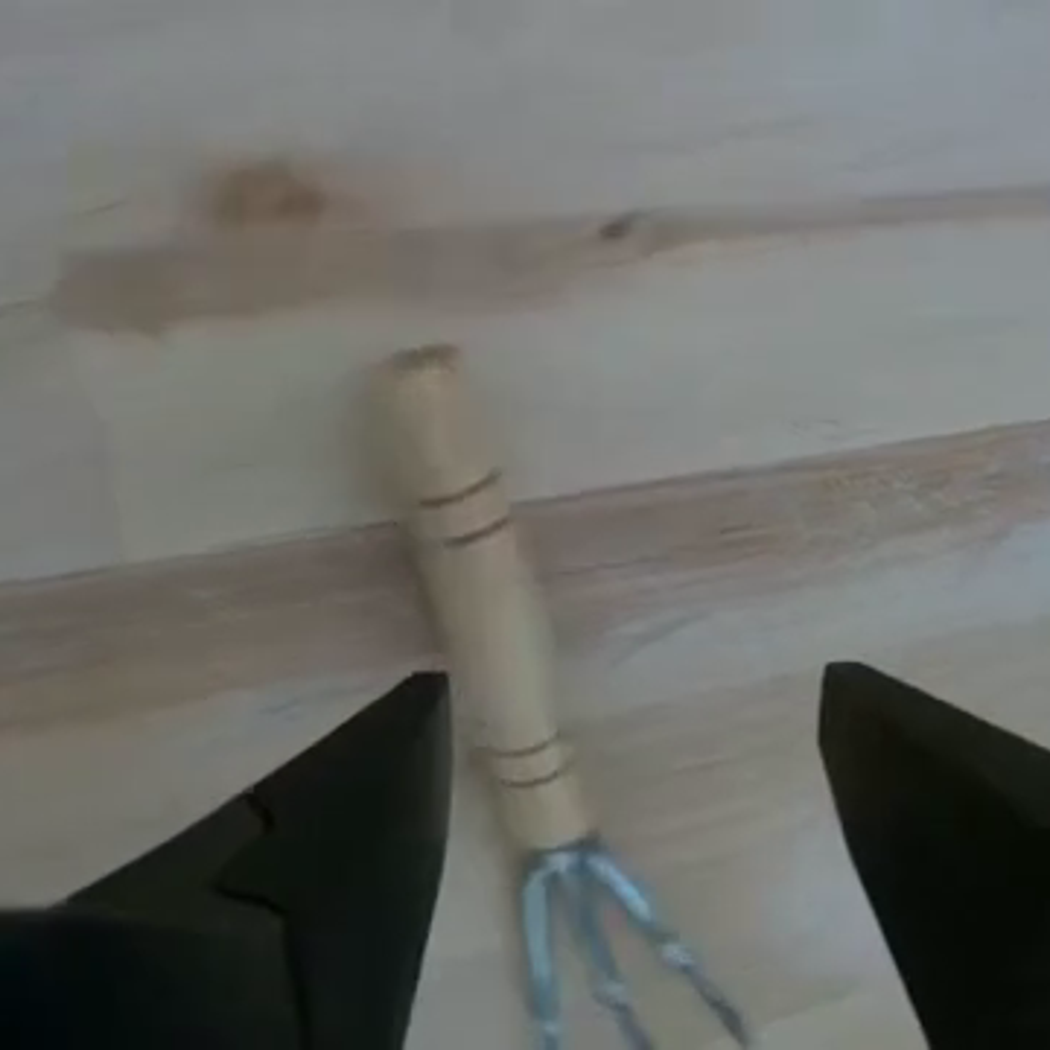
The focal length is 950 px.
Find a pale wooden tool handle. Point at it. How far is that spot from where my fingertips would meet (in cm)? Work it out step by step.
Where the fingertips would meet: pixel (629, 699), depth ≈ 11.0 cm
Pale wooden tool handle: pixel (479, 581), depth ≈ 17.6 cm
Forward = object depth - fingertip depth = 17.6 - 11.0 = 6.6 cm
Right of the fingertips ≈ -2.2 cm
Down from the fingertips ≈ -1.0 cm
Straight-line distance = √(forward² + right² + down²) = √(6.6² + (-2.2)² + (-1.0)²) = 7.0 cm
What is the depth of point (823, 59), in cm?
16.8
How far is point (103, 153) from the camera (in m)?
0.135
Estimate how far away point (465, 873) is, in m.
0.197
